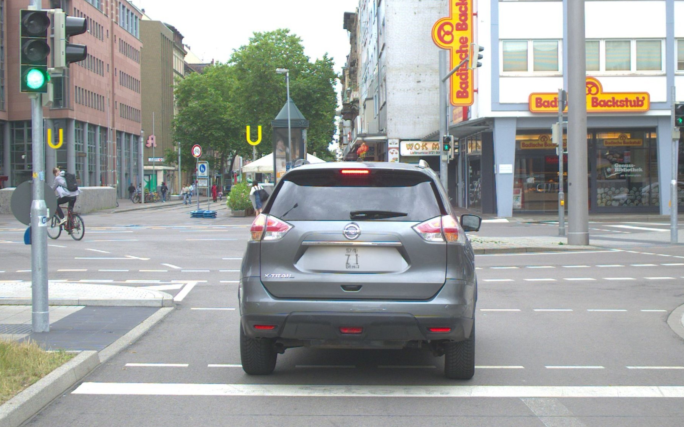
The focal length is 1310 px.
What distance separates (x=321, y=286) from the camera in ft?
30.1

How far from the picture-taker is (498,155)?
53.4m

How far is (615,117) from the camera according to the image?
49233 mm

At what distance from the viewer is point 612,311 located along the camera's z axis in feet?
52.3

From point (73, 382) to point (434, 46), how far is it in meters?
54.7

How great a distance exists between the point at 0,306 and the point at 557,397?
827 cm

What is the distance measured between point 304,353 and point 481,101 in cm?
4200

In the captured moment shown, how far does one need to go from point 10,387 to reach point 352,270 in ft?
8.07

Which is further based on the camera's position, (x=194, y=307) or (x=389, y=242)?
(x=194, y=307)

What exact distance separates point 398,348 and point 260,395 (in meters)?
1.06

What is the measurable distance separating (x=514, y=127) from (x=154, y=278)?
30.7 meters

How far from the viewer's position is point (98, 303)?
1568 cm

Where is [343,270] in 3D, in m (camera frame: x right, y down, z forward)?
(0.01, 0.40, 9.16)

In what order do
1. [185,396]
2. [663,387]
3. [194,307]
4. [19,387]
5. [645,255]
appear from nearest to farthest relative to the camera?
[19,387], [185,396], [663,387], [194,307], [645,255]

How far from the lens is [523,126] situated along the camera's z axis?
48973 mm

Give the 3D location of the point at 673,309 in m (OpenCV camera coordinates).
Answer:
(4.17, 1.20, 16.42)

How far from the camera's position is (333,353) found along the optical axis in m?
9.47

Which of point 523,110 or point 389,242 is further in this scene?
point 523,110

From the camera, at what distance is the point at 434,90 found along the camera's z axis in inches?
2482

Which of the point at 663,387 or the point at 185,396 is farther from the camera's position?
the point at 663,387

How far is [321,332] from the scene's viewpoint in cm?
912

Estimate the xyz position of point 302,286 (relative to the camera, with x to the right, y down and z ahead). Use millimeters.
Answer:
(-274, 505, 9132)

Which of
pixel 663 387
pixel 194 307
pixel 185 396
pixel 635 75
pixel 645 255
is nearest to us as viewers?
pixel 185 396
